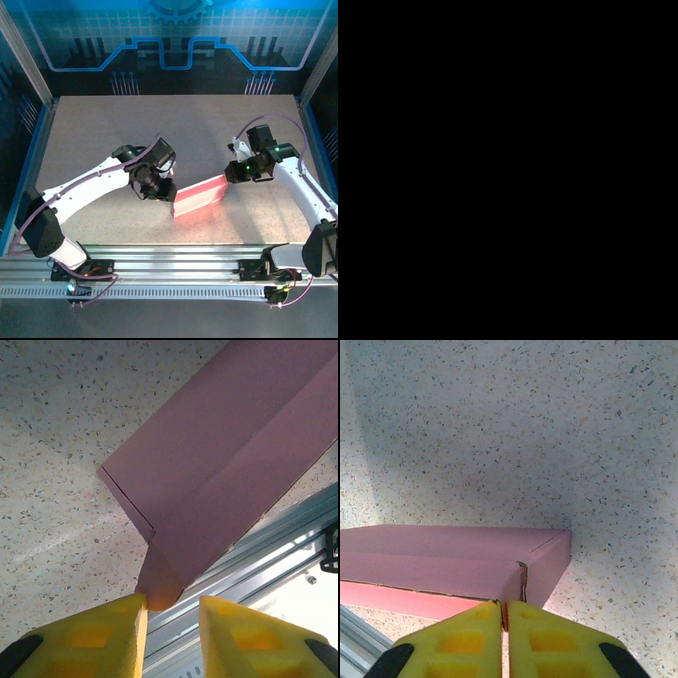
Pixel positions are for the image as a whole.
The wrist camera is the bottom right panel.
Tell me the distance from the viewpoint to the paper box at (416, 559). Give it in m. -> 0.134 meters.
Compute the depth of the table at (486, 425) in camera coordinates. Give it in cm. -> The table at (486, 425) sits about 24.6 centimeters away.
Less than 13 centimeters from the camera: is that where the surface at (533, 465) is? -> nope
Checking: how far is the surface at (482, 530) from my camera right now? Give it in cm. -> 23.1 centimeters, roughly.
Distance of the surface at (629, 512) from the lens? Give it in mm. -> 211 millimeters from the camera.
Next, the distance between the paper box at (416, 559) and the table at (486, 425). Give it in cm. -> I'd say 15.2 centimeters.
